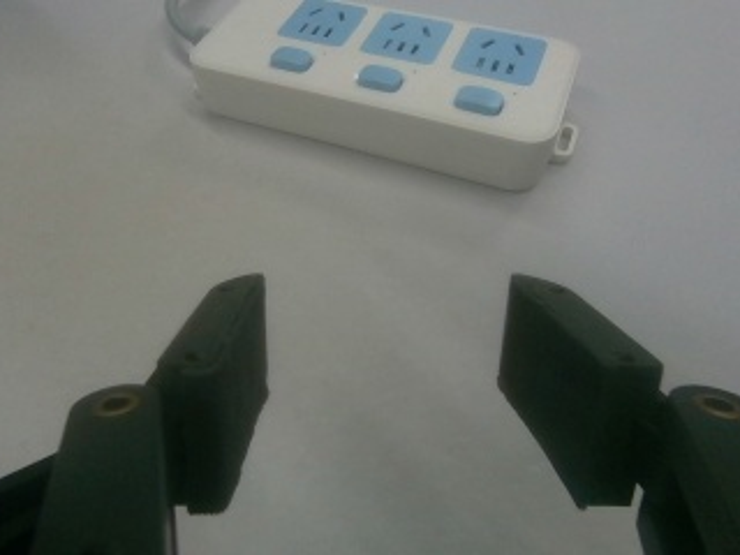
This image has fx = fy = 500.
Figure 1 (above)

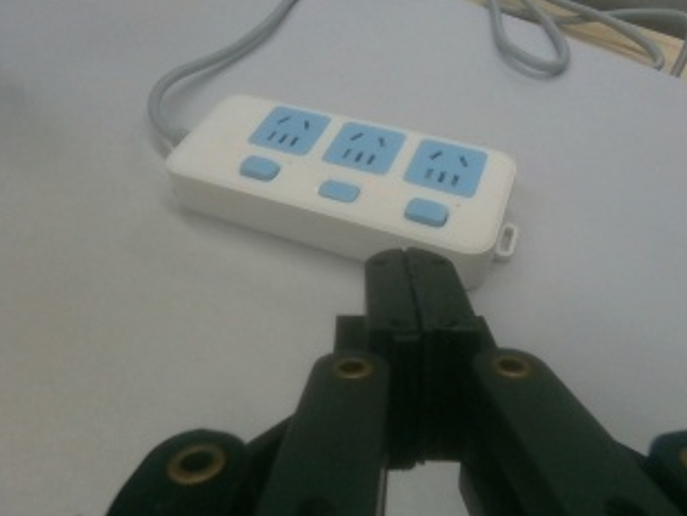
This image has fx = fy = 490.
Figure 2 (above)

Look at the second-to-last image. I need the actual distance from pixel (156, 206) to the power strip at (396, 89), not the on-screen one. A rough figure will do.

Around 0.11 m, point to point.

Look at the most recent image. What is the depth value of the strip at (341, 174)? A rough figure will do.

Estimated at 0.23 m.

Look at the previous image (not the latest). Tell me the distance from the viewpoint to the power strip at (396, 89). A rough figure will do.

Estimated at 0.21 m.

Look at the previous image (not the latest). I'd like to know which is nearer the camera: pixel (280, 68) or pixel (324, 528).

Pixel (324, 528) is nearer.

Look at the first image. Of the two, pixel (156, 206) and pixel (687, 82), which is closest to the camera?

Going with pixel (156, 206).

